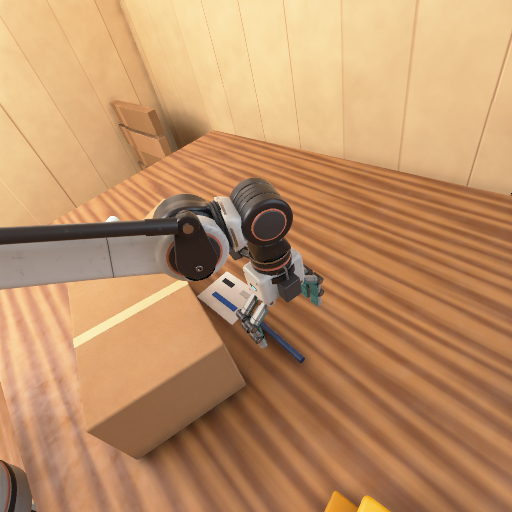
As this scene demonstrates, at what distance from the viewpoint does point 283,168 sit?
52.48 inches

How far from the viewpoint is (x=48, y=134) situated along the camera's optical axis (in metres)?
2.26

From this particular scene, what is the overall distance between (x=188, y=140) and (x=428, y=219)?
7.694ft

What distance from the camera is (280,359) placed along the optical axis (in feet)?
2.32

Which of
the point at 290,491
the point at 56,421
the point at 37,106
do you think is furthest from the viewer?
the point at 37,106

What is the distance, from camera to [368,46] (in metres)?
1.24

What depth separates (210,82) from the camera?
2.06 meters

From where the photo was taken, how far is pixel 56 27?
2.06 meters

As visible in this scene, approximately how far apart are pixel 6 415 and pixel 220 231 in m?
1.97

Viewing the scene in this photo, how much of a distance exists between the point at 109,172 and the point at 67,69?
0.77 meters

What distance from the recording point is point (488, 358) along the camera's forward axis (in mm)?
616

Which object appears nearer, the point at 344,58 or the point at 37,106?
the point at 344,58

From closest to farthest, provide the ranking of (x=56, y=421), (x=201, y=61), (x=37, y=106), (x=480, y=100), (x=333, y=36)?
(x=56, y=421) < (x=480, y=100) < (x=333, y=36) < (x=201, y=61) < (x=37, y=106)

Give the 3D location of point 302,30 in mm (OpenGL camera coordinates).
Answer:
(210, 1018, -1393)

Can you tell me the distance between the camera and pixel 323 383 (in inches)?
25.55

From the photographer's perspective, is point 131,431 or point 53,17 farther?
point 53,17

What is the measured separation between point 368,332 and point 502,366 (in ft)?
0.82

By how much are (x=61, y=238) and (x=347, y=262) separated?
74.2 cm

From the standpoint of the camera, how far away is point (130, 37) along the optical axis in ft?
7.80

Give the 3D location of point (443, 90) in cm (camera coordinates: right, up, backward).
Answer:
(69.7, 61.6, -114.7)

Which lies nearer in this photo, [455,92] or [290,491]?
[290,491]

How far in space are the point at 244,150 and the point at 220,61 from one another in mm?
754

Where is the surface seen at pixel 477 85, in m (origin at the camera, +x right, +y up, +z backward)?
(0.766, 0.590, -1.067)
